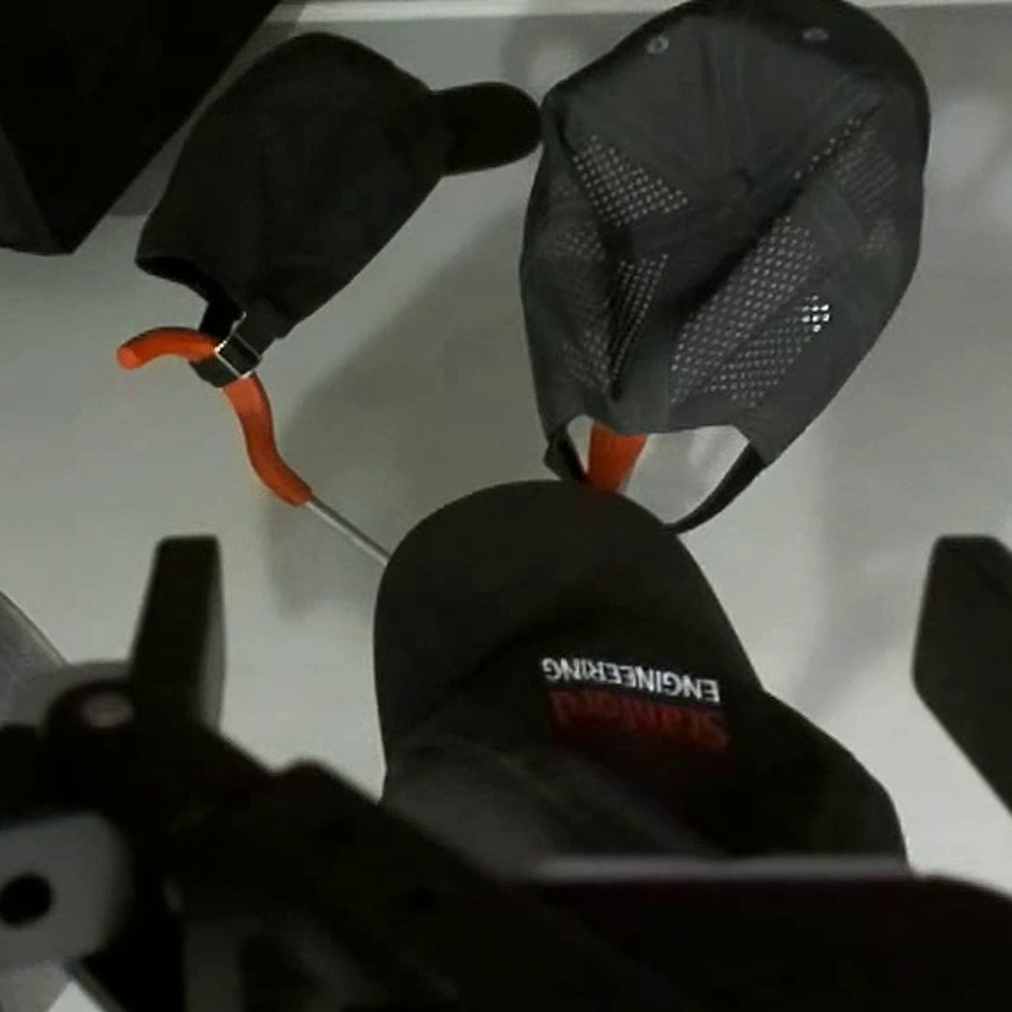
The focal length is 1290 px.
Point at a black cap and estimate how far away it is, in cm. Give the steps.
Location: (326, 143)
Edge pixels: (252, 69), (383, 248)
Span in pixels = sqrt((383 - 252)^2 + (248 - 69)^2) = 222 px
Physical span ≈ 11.7 cm
Distance from the camera = focal length * physical span / span in pixels = 1290 * 11.7 / 222 = 68.0 cm
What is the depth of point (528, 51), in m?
1.526
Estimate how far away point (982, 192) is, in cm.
116.0
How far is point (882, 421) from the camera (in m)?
1.019
